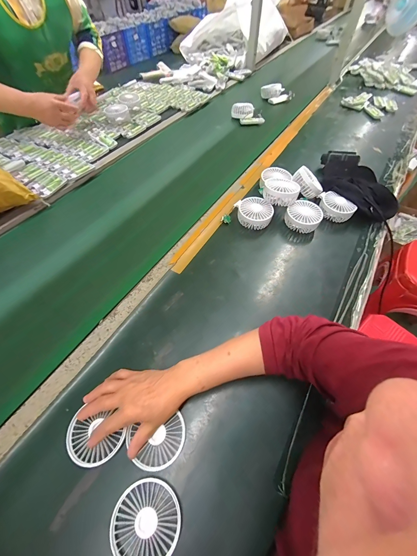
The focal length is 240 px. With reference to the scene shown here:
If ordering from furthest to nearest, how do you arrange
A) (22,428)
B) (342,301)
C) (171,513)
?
1. (342,301)
2. (22,428)
3. (171,513)

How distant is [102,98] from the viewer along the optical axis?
3.295 feet

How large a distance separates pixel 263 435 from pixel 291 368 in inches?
4.61

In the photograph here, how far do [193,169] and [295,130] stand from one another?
419 mm

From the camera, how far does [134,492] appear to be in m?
0.33

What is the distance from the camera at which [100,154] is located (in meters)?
0.77

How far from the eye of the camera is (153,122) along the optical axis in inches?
35.41

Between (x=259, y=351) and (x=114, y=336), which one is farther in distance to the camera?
(x=114, y=336)

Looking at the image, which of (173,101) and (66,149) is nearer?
(66,149)

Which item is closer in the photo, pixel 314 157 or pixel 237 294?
pixel 237 294

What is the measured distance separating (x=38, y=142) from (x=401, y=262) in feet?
4.44

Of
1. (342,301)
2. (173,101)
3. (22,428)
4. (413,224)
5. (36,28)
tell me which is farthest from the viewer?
(413,224)

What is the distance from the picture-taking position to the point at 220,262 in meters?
0.54

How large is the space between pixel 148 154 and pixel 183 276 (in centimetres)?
45.6

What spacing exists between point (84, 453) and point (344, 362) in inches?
15.27

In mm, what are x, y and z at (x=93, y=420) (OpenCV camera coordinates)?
(-182, 225, 373)

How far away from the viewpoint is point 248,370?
0.37 meters

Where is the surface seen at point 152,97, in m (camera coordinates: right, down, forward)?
(-0.239, -0.772, 1.005)

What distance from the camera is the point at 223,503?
0.32m

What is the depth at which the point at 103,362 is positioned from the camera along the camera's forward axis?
0.42 meters

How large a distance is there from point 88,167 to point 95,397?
67.2 centimetres

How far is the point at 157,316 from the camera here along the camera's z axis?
0.48 m

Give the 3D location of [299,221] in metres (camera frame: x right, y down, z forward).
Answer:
(0.222, -0.137, 0.574)
